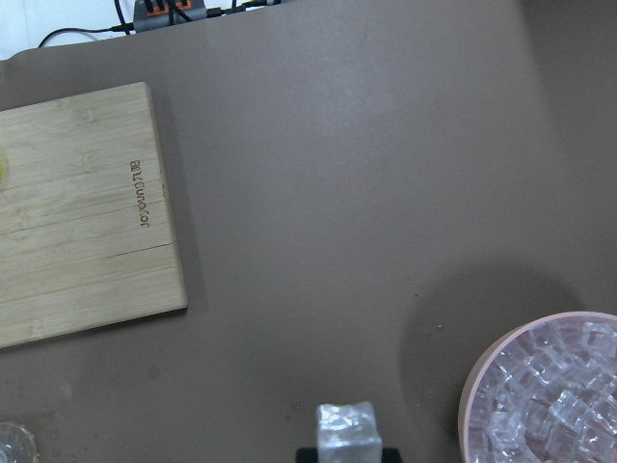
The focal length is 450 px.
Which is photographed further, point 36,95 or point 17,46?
point 17,46

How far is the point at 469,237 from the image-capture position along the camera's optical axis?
1.488 ft

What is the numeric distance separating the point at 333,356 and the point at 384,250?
11.7 cm

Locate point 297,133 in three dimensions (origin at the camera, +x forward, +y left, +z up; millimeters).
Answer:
(473, 13, 102)

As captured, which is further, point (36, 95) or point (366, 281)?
point (36, 95)

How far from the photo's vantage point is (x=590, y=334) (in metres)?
0.365

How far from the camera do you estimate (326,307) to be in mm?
445

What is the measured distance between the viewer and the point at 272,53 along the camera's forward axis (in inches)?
19.15

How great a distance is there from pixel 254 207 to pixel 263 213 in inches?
0.47

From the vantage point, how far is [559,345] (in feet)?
1.219

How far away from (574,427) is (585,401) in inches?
0.96

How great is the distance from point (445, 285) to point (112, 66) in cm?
42.4

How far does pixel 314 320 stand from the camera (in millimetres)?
443

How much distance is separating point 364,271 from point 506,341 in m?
0.150

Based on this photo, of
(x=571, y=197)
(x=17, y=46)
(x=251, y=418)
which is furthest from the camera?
(x=17, y=46)

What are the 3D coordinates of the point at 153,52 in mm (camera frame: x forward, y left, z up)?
(487, 170, 194)

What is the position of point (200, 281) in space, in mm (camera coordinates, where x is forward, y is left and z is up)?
(451, 111, -52)

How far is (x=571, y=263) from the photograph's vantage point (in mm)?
448

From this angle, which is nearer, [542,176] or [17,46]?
[542,176]

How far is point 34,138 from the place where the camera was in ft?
1.505

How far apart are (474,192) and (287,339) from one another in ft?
0.796

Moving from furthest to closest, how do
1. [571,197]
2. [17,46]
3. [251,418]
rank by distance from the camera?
[17,46]
[571,197]
[251,418]

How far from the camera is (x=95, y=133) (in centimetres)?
45.9
